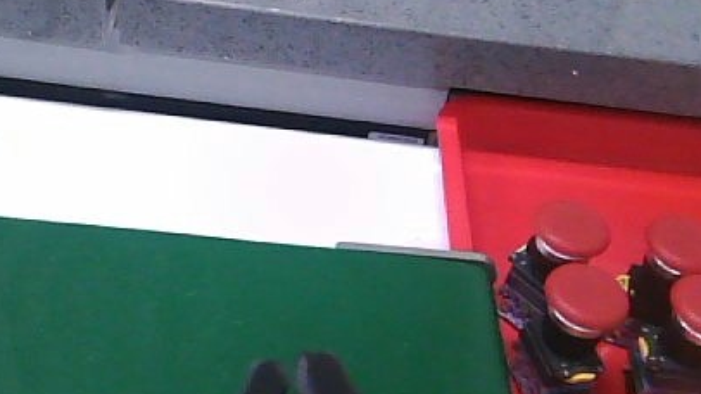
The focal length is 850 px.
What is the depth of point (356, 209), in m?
0.53
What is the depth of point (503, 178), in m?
0.56
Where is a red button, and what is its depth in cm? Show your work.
Location: (587, 299)
Edge pixels: (555, 270), (614, 328)
Apparent span = √((614 − 555)² + (328 − 270)²) = 83 px
Real span ≈ 3.6 cm
Distance = focal length × real span ÷ apparent span = 850 × 3.6 ÷ 83 = 36.9 cm
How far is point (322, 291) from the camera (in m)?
0.39
